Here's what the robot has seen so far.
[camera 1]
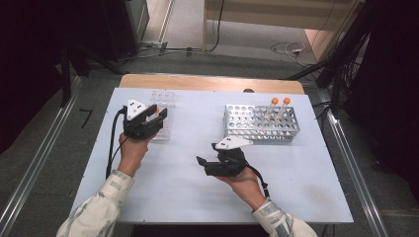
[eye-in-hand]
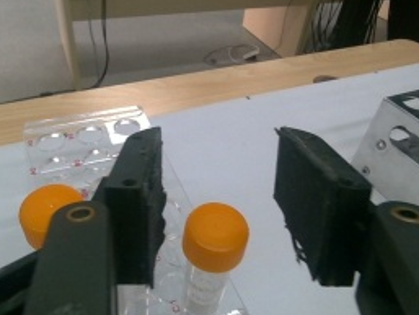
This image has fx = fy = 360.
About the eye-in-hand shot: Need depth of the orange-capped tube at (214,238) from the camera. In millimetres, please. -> 110
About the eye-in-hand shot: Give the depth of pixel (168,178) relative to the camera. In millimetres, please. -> 201
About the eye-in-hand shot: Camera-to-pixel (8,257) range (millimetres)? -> 225
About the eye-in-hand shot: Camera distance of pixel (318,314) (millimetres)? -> 224
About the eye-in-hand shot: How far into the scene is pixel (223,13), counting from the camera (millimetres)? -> 2485
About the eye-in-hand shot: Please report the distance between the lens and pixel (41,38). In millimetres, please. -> 1933
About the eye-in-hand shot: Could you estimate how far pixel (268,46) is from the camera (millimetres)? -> 2142
